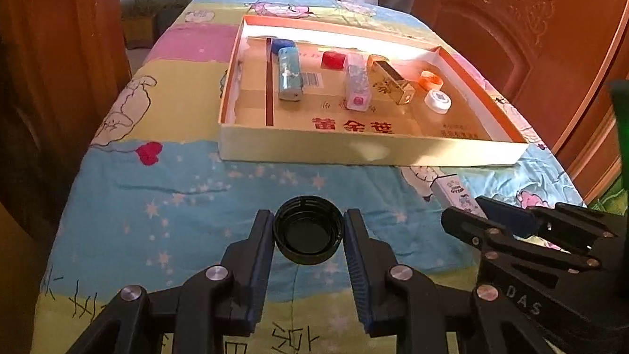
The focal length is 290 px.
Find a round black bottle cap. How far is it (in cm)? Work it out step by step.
Pixel: (308, 229)
Edges: (308, 195), (308, 265)
Apparent size = 265 - 195 = 70 px
Actual size ≈ 3.1 cm
Depth = focal length · actual size / apparent size = 290 · 3.1 / 70 = 12.8 cm
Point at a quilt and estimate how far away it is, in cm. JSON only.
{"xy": [163, 205], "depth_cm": 16.2}
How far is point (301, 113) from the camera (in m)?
0.255
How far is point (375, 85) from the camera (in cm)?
31.0
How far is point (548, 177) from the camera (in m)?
0.265
